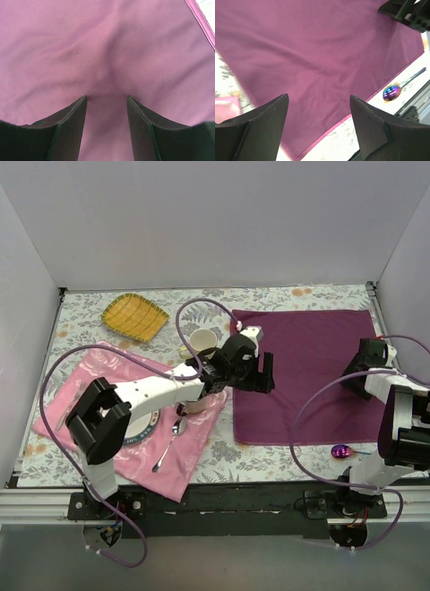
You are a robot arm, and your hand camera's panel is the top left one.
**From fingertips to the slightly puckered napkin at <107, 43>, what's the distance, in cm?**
6.0 centimeters.

